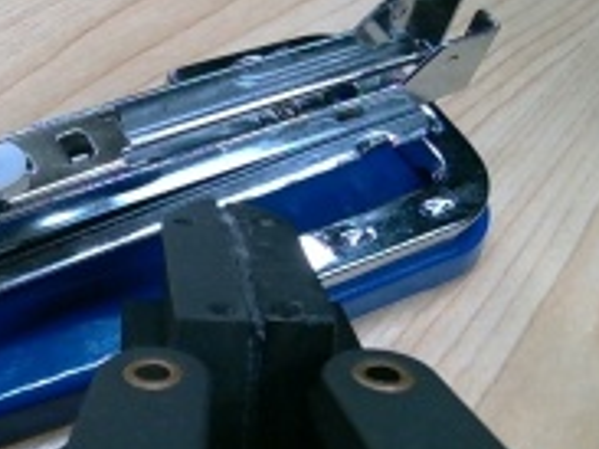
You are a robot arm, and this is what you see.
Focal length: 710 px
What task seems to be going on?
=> Reaching for or handling a stapler.
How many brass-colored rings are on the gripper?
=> There are two brass-colored rings on the gripper.
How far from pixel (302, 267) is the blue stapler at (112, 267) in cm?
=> 3.6 centimeters.
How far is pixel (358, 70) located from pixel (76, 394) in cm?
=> 7.1 centimeters.
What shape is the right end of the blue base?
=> The right end of the blue base is rounded.
